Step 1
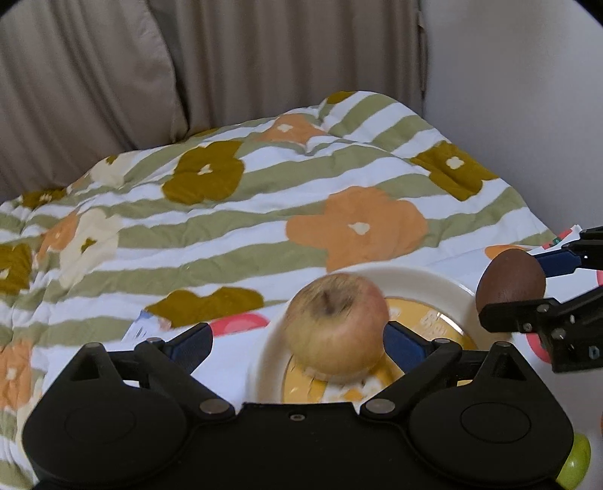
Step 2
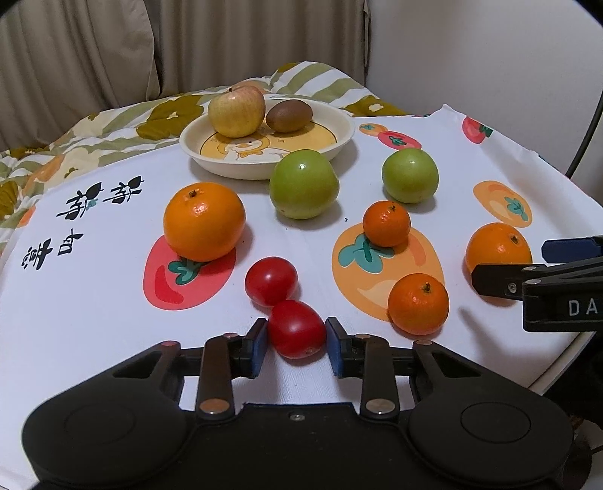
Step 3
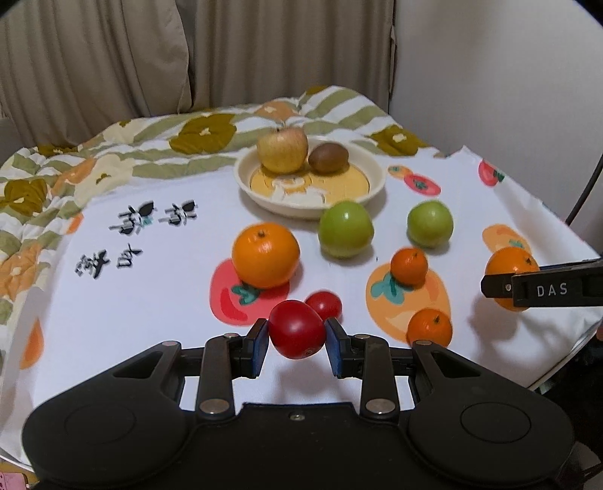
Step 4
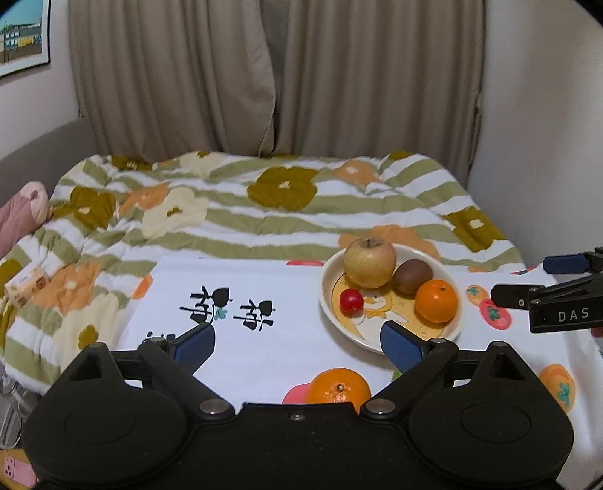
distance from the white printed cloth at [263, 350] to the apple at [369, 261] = 169 mm
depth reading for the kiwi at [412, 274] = 356 mm
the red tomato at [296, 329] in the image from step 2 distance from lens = 137 mm
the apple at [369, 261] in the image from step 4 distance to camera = 345 mm
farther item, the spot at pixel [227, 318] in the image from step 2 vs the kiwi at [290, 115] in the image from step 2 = the kiwi at [290, 115] in the image from step 2
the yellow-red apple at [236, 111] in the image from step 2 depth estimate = 286 mm
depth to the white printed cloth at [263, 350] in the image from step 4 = 312 mm
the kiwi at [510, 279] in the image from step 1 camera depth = 136 mm
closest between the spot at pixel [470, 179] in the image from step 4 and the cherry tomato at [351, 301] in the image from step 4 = the cherry tomato at [351, 301] in the image from step 4
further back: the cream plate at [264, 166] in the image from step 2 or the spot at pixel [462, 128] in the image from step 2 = the spot at pixel [462, 128] in the image from step 2
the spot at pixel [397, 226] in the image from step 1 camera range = 535 mm
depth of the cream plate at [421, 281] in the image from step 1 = 218 mm
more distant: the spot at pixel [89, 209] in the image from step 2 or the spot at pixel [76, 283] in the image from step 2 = the spot at pixel [89, 209] in the image from step 2
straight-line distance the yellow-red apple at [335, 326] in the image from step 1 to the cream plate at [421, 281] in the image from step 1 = 102 mm
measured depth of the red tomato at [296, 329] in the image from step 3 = 137 mm
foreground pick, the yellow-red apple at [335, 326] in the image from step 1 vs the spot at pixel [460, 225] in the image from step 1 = the yellow-red apple at [335, 326] in the image from step 1
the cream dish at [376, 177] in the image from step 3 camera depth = 352 mm
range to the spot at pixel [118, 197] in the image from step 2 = 265 mm
